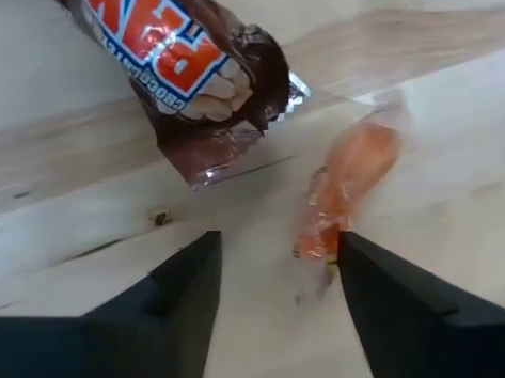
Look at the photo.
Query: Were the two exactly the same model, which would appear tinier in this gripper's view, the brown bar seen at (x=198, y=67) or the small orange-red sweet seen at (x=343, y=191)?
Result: the small orange-red sweet
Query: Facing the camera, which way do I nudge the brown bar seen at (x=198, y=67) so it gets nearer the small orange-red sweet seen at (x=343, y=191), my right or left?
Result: left
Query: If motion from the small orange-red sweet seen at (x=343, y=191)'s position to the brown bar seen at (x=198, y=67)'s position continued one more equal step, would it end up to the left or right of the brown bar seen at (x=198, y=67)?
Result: left
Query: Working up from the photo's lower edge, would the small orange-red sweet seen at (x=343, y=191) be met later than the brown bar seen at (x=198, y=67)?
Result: no
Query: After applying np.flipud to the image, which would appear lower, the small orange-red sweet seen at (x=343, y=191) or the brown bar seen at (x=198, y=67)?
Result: the brown bar
